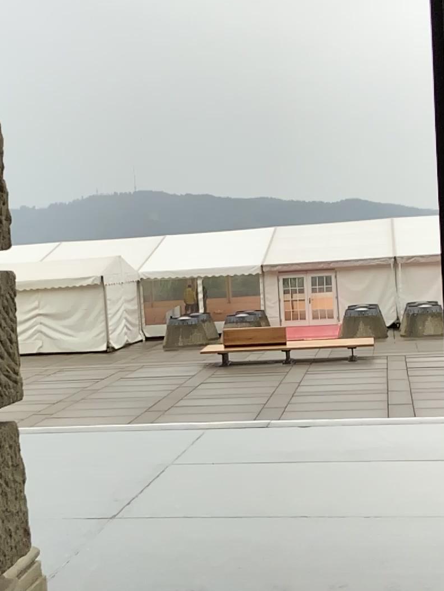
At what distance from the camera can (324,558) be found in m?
4.06

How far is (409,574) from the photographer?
376 centimetres

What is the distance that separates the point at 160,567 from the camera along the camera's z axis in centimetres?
414

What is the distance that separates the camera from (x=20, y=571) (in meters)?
3.15
